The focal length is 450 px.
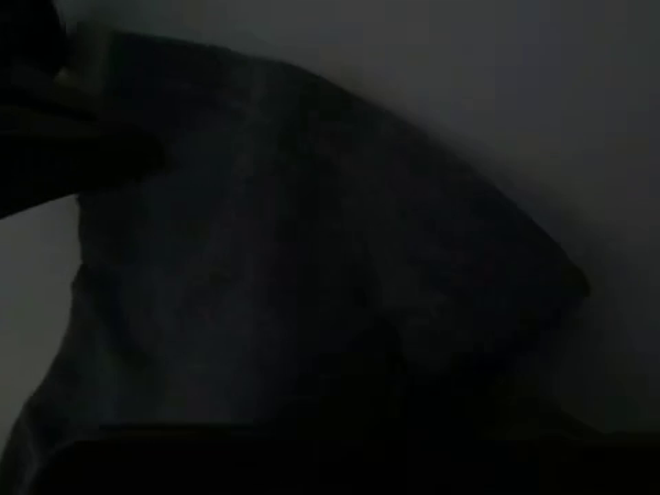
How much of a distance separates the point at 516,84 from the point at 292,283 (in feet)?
0.268

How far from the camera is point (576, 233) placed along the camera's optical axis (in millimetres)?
91

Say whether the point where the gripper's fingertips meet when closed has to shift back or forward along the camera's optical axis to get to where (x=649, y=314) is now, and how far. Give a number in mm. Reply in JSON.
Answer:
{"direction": "back", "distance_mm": 24}

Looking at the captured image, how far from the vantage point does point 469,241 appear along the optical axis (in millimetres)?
106

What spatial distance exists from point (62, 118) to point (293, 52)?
0.317 ft

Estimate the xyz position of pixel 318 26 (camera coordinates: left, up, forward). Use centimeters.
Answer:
(0.3, 6.6, 13.4)

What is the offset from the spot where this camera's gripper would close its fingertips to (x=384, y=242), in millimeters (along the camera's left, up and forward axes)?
(5, 20, 13)

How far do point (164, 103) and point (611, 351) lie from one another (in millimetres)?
172

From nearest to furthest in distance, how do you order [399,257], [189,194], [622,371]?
[622,371]
[399,257]
[189,194]

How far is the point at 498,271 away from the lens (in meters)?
0.102

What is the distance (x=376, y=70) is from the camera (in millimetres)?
122

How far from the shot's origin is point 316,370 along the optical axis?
0.133 meters

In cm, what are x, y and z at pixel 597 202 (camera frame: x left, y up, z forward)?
(-5.6, 0.9, 8.9)

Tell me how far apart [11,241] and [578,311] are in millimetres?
295

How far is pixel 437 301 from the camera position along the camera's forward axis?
11.0 cm

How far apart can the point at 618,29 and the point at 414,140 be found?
0.163 ft

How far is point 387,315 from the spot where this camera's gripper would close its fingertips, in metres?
0.012

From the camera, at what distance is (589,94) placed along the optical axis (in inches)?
3.50

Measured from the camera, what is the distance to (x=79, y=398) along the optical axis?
0.693 ft

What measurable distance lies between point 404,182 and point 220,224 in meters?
0.070

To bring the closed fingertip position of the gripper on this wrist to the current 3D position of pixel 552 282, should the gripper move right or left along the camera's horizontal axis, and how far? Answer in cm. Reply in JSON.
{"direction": "right", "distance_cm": 3.0}

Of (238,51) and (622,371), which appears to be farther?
(238,51)

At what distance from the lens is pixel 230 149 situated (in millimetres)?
154

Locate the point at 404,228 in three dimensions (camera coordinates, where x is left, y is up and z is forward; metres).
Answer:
(-0.020, 0.005, 0.117)

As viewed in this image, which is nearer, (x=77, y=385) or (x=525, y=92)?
(x=525, y=92)

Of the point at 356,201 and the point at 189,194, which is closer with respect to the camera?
the point at 356,201

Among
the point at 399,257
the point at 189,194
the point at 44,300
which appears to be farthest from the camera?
the point at 44,300
